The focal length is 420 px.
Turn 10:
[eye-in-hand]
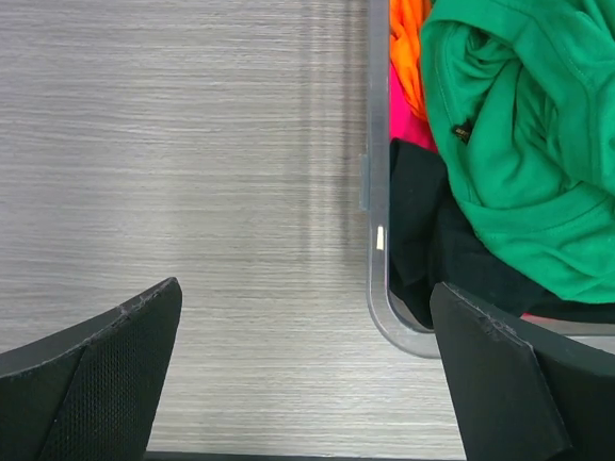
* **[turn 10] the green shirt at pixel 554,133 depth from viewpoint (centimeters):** 25.4
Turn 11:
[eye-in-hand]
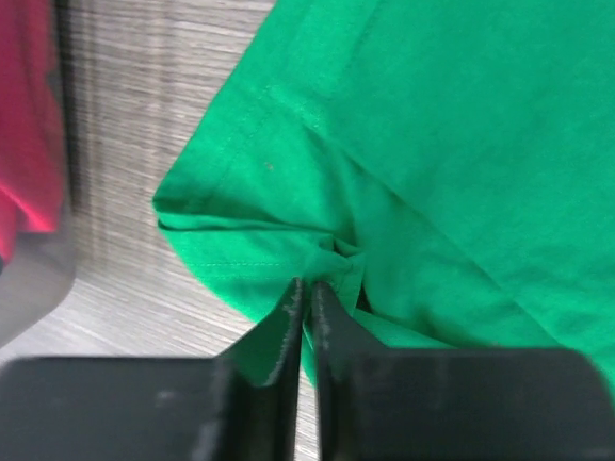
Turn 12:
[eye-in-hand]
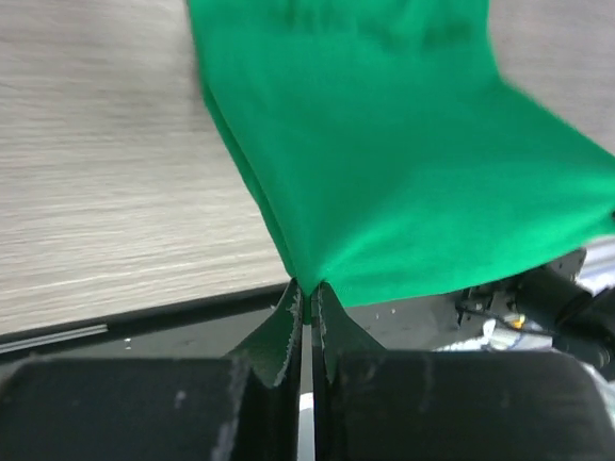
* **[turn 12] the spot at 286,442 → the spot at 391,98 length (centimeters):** 27.1
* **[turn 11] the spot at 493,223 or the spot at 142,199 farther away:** spot at 142,199
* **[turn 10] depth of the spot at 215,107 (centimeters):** 35.2
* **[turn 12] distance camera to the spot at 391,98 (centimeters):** 29.4
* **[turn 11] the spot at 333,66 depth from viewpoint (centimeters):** 14.3
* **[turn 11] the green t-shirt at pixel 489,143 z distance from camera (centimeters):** 12.9
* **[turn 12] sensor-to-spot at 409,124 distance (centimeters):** 29.5
